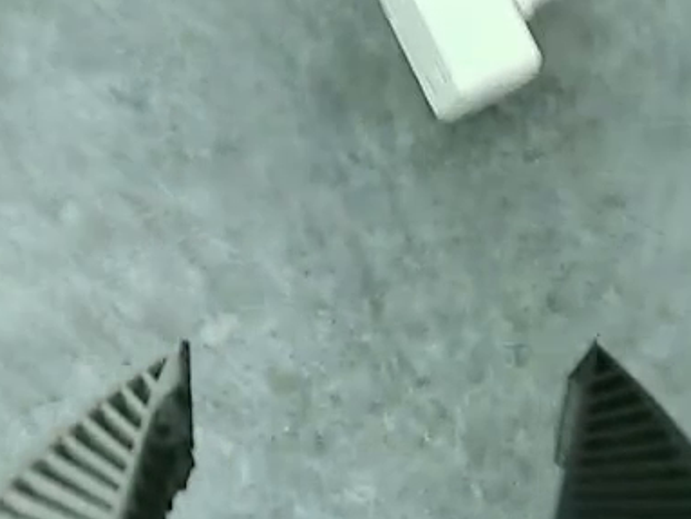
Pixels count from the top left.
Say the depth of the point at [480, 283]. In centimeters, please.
21.8 cm

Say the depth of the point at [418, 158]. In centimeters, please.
21.4 cm

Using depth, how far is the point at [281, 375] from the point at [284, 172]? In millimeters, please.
53 mm

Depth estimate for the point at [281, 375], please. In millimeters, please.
215 mm

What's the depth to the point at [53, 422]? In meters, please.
0.211 m

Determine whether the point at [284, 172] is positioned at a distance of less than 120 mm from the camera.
No

